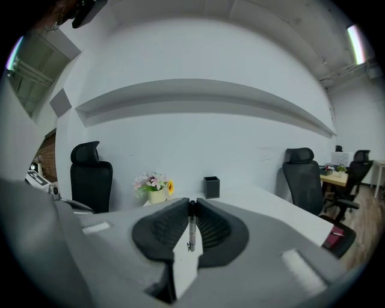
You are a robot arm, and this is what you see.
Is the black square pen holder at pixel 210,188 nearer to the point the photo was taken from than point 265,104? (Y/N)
Y
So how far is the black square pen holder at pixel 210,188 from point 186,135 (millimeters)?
Estimated: 375mm.
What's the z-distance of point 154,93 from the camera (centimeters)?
Estimated at 55cm.
